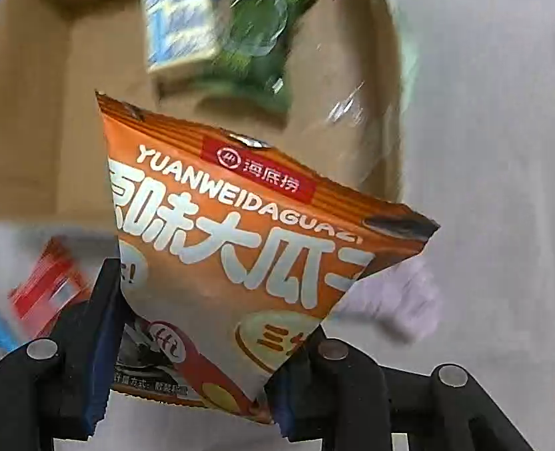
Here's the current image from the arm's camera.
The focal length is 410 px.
point (470, 119) or point (110, 298) farther away	point (470, 119)
point (362, 20) minus point (283, 216) depth	0.23 metres
point (241, 334) camera range	0.08 metres
measured distance point (433, 13) to point (362, 20)	0.07 metres
distance from camera to point (278, 57)	0.30 metres
point (433, 13) depth from viewpoint	0.30 metres
